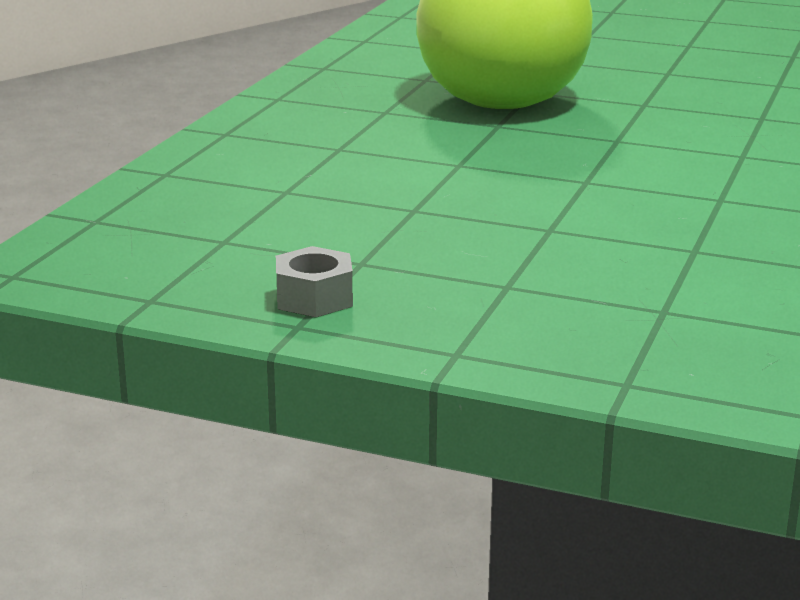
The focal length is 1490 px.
By my estimate, the point at (28, 459) is 175.9 cm from the camera.
The nut @ (314, 281) sits 49.5 cm from the camera.
The point at (590, 63) is more remote from the camera than the point at (514, 32) by 11.6 cm.
Ranking the point at (339, 253) and the point at (534, 51) by depth, the farther comes out as the point at (534, 51).
Looking at the point at (278, 306) and the point at (55, 41), what sits nearer the lens is the point at (278, 306).
The direct distance between the nut @ (314, 281) and the point at (534, 51) works out to 21.7 cm.
A string stretched from the point at (339, 253) to the point at (55, 41) would measure 281.1 cm.
